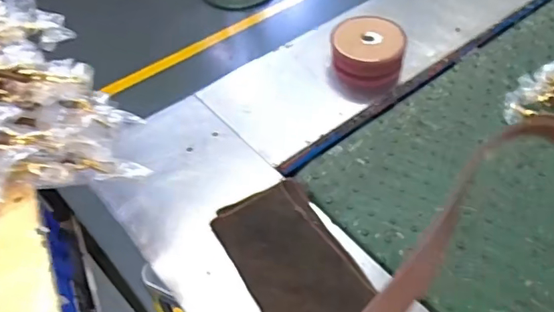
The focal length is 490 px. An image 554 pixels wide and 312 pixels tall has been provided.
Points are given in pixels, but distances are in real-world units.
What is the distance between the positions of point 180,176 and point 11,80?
278mm

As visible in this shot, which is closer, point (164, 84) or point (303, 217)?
point (303, 217)

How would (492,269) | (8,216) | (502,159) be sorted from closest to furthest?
(8,216) < (492,269) < (502,159)

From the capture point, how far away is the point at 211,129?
76.4 cm

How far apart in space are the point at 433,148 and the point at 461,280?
0.224 metres

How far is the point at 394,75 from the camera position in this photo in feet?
2.638

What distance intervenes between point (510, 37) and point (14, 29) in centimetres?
77.2

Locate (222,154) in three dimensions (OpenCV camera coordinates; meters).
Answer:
(-0.077, 0.000, 0.735)

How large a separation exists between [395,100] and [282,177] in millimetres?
246

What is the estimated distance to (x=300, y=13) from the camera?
8.471 feet

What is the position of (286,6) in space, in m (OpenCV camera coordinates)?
(0.058, -0.769, 2.626)

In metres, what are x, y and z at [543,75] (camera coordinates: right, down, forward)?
(0.442, -0.134, 0.774)

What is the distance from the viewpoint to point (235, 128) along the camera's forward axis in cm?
76.0

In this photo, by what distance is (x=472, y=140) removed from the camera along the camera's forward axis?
73.2 centimetres

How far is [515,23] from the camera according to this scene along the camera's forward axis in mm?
905

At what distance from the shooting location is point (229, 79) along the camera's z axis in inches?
33.38

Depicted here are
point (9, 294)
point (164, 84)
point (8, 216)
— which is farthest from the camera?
point (164, 84)

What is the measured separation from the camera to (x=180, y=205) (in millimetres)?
698

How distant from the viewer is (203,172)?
723mm

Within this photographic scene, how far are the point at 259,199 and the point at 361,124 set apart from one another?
221mm

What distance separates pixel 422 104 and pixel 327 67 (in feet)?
0.565

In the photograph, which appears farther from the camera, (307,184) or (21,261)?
(307,184)

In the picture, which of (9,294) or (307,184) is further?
(307,184)
